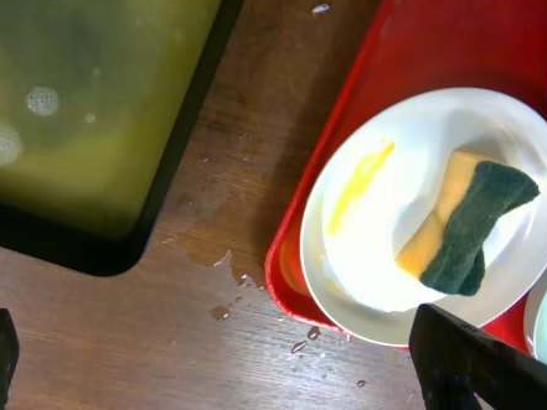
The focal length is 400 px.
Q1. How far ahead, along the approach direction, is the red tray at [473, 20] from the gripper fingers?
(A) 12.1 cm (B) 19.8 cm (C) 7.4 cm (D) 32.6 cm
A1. B

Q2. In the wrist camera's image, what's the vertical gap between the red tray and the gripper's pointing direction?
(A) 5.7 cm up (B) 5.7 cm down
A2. A

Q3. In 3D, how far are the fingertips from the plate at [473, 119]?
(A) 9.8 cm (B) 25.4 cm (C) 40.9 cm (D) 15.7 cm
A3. B

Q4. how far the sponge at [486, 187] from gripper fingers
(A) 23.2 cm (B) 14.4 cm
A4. A

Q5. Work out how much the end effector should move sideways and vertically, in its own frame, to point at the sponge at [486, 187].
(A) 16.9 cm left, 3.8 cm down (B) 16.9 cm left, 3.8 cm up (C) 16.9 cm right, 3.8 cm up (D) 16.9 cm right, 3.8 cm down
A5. D

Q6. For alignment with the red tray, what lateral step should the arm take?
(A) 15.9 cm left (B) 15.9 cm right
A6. B

